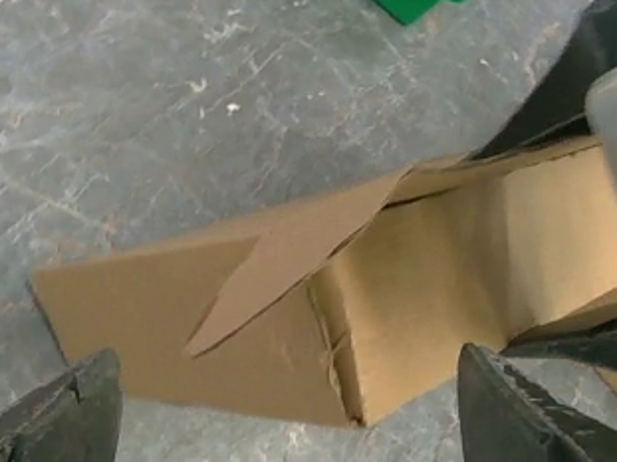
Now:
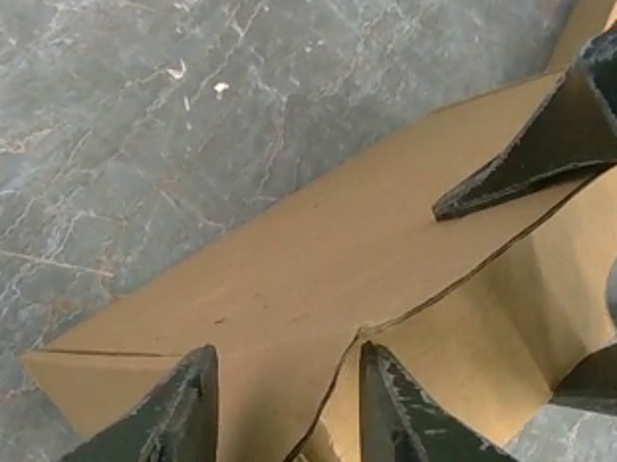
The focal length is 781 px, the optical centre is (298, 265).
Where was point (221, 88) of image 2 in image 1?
[232, 108]
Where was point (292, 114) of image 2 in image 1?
[289, 143]
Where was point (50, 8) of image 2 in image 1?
[101, 12]
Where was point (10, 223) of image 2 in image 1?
[36, 168]
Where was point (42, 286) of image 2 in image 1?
[53, 225]
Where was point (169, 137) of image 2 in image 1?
[183, 135]
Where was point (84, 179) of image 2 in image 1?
[105, 149]
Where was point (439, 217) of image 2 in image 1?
moved
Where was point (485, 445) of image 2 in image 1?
on the gripper
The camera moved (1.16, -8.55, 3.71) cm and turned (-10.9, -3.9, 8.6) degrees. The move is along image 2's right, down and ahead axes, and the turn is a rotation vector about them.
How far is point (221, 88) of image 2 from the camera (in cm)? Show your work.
Match in image 1: (232, 108)
Lens distortion: small
Corrected for the turn = (232, 108) rotated by (10.9, 3.9, -8.6) degrees = (248, -45)
Disparity in y = -45 - 88 = -133 px
Pixels from centre = -45 - 265 = -310 px
Depth = (focal length * move down - pixels from centre * move ahead) / disparity = (781 * (-8.55) - (-310) * 3.71) / (-133) = (-6677.55 - (-1150.1)) / (-133) = -5527.45 / (-133) = 41.6 cm
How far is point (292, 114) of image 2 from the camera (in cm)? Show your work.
Match in image 1: (289, 143)
Lens distortion: small
Corrected for the turn = (289, 143) rotated by (10.9, 3.9, -8.6) degrees = (312, -17)
Disparity in y = -17 - 114 = -131 px
Pixels from centre = -17 - 265 = -282 px
Depth = (focal length * move down - pixels from centre * move ahead) / disparity = (781 * (-8.55) - (-282) * 3.71) / (-131) = (-6677.55 - (-1046.22)) / (-131) = -5631.33 / (-131) = 43.0 cm
